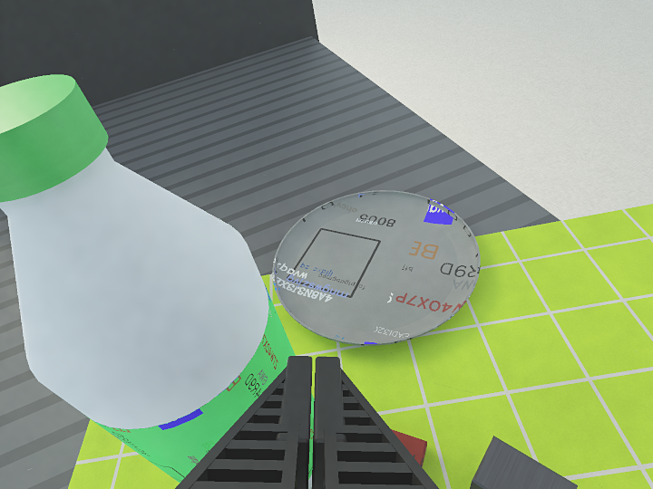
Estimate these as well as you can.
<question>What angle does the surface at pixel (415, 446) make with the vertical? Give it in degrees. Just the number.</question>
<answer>90</answer>
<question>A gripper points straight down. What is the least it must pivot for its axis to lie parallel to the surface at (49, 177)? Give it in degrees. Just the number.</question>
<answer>0</answer>
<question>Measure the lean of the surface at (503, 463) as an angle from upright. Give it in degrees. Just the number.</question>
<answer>90</answer>
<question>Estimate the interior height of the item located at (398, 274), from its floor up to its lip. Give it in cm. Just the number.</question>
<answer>0.8</answer>
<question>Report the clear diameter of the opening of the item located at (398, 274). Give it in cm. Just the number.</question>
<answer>14.3</answer>
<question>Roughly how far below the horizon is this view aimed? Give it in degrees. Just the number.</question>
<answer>44</answer>
